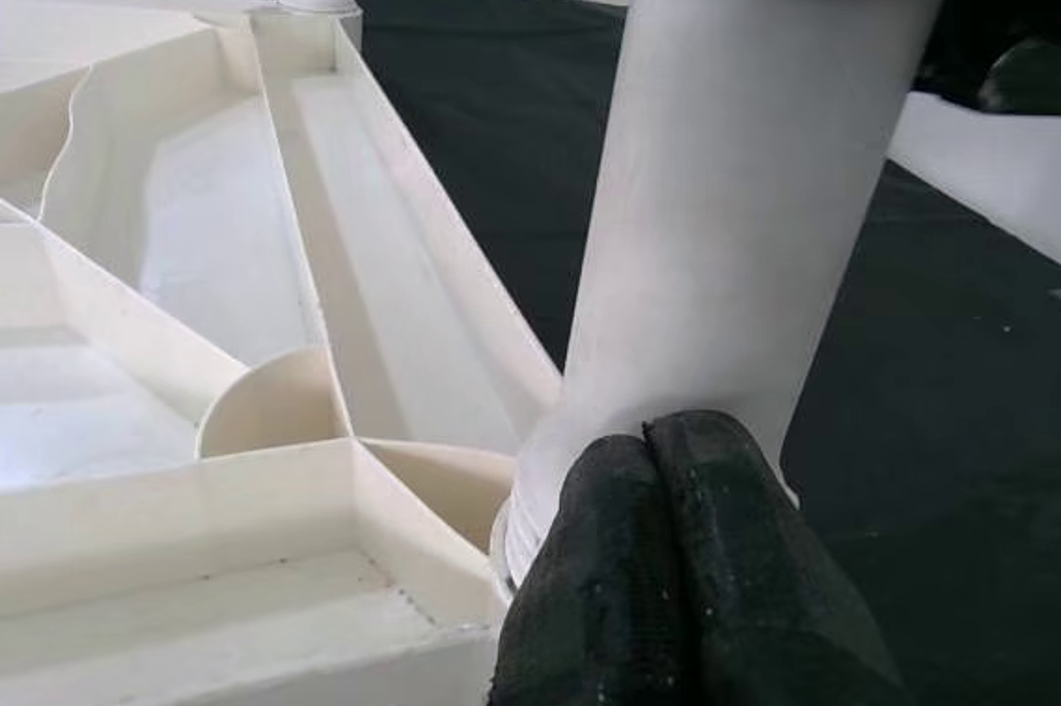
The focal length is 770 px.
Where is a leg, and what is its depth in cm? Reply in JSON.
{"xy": [744, 209], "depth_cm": 8.4}
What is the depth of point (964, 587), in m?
0.203
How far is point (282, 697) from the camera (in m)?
0.111
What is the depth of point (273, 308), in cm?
22.7
